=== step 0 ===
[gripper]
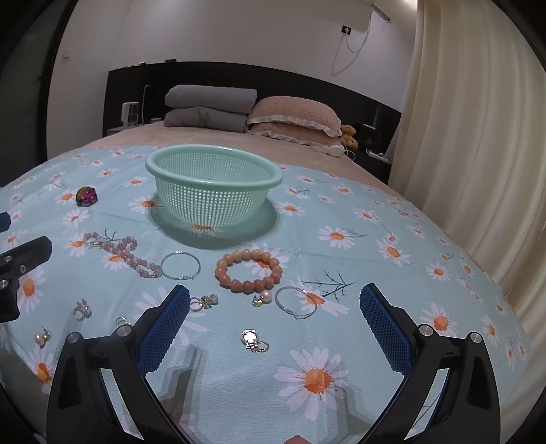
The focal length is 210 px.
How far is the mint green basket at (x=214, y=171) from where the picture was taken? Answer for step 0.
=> 38.9 cm
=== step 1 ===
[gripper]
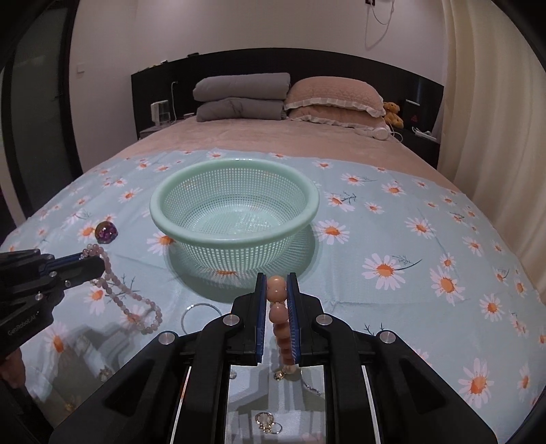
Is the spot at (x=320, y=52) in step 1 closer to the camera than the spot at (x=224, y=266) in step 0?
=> no
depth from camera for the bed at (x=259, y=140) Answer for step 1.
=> 73.2 cm
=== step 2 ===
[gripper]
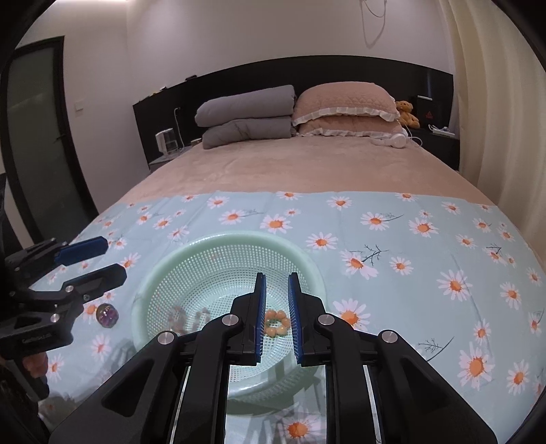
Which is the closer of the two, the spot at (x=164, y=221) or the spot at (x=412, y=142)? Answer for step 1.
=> the spot at (x=164, y=221)
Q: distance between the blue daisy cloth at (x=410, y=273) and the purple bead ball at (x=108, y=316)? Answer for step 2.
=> 48.1 cm
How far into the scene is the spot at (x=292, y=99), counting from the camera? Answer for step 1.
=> 116.6 cm
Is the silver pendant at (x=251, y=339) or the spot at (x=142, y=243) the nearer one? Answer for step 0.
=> the silver pendant at (x=251, y=339)
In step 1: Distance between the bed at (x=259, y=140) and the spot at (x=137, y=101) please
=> 188.7 cm
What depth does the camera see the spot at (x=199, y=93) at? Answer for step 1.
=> 113.6 cm
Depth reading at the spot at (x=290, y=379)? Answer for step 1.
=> 14.8 cm
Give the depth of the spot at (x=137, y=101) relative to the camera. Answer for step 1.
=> 156.3 cm
